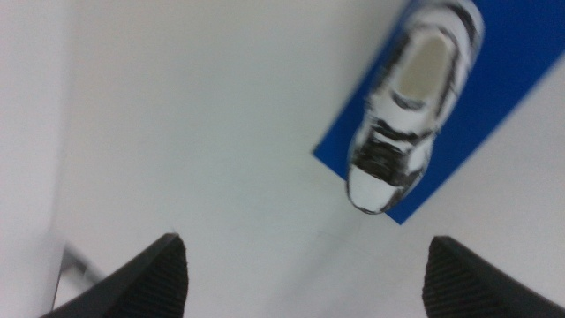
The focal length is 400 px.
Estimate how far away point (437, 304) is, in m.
0.108
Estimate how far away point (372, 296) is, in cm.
39.3
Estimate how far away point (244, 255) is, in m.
0.458
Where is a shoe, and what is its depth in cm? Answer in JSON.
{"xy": [377, 142], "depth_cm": 26.0}
